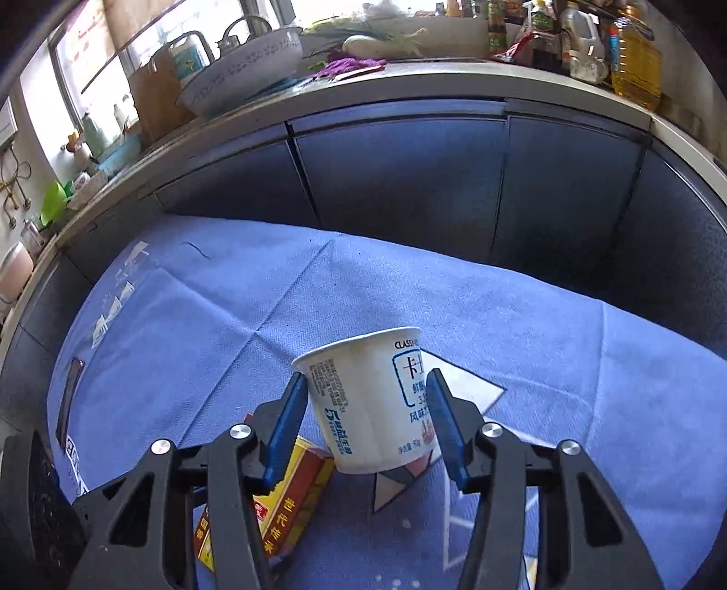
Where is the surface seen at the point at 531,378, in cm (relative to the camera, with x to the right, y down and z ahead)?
(10.2, 4.2, 14.6)

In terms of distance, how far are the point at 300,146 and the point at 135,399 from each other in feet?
1.540

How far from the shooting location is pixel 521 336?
0.164 metres

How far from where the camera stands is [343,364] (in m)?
0.110

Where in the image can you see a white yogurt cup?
(368, 400)

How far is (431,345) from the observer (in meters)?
0.173

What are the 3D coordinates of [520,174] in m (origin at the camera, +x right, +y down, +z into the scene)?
(0.309, -0.270, 0.444)

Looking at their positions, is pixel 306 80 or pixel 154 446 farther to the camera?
pixel 306 80

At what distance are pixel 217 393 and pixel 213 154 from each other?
1.577 ft

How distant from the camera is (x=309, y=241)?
0.278 m

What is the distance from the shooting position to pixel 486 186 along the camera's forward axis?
47.9 centimetres

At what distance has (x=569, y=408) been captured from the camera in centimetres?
12.7

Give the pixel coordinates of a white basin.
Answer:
(246, 68)

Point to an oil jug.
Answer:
[636, 68]

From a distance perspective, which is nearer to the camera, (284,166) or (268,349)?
(268,349)

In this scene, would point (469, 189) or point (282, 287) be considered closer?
point (282, 287)

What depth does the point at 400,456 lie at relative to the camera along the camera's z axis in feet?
0.345

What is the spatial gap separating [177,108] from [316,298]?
108.0 centimetres

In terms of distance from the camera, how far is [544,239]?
562mm

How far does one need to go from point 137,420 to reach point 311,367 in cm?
24.0
